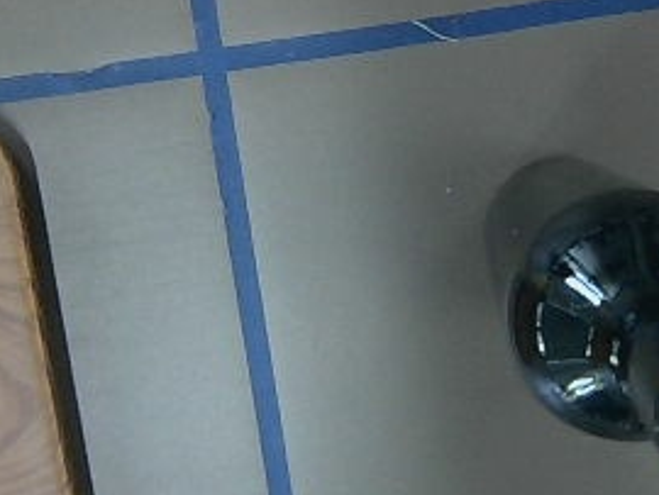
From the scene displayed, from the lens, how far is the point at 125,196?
0.477 meters

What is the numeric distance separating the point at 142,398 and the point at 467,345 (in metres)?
0.138

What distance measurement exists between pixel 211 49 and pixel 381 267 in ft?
0.371

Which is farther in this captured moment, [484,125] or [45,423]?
[45,423]

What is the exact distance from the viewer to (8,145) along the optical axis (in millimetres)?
477

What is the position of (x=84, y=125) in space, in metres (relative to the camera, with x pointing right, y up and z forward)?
(-0.099, 0.050, 0.473)

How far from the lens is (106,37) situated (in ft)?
1.532

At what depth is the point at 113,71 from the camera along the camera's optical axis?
46.9 cm

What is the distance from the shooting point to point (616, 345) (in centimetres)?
28.9

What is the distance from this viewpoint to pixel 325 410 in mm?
486

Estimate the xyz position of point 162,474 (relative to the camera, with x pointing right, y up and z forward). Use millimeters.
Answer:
(-70, -96, 495)

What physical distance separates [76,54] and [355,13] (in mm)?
114

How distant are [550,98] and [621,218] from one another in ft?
0.522

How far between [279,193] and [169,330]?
2.91 inches

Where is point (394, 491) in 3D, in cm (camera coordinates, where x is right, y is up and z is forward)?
(2.8, -10.5, 49.0)

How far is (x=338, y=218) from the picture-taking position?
472 mm

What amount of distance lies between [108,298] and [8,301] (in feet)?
0.132

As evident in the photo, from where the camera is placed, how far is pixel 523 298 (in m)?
0.319

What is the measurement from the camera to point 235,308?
481mm
